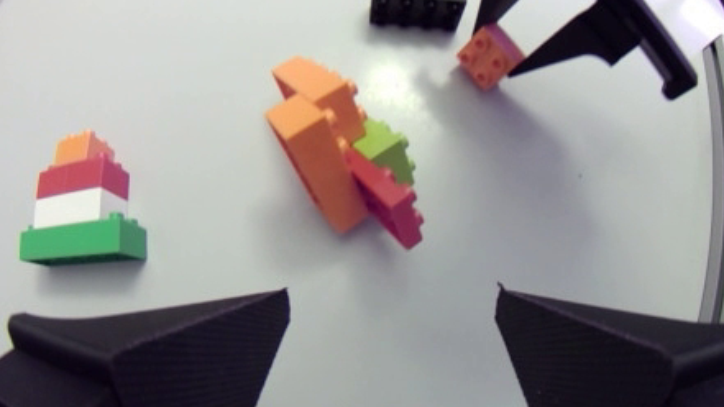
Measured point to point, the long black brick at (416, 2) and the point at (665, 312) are 278 mm apart.
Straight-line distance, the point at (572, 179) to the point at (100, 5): 422 mm.
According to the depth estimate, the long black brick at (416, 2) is 218 mm from the camera.
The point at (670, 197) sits 213 mm from the camera.
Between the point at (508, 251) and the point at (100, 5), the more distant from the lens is the point at (100, 5).
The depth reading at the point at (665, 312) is 191 mm.
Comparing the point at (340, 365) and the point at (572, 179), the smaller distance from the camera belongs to the point at (340, 365).
